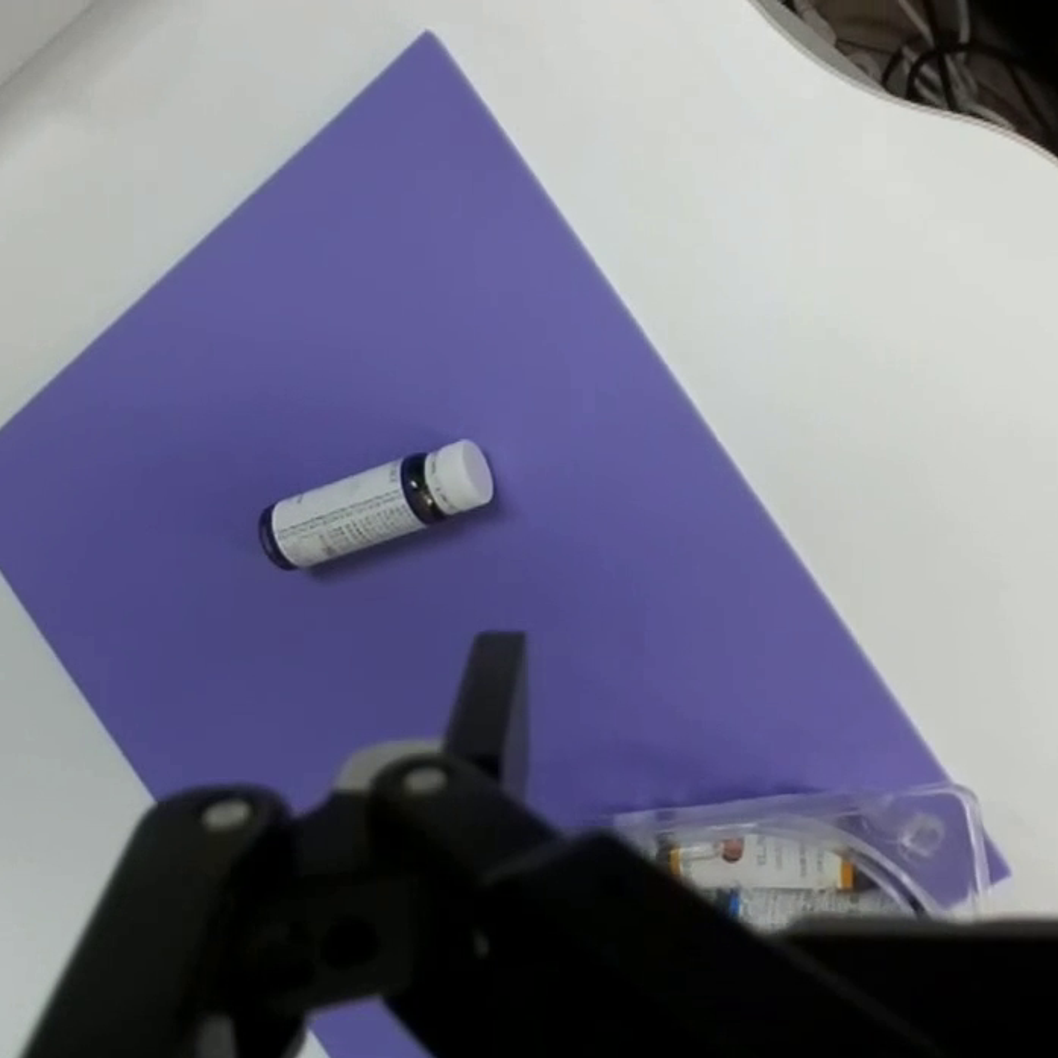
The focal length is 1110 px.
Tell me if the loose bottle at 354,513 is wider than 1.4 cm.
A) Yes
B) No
A
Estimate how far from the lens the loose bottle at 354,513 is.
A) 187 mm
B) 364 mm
B
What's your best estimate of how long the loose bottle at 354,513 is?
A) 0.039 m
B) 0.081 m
B
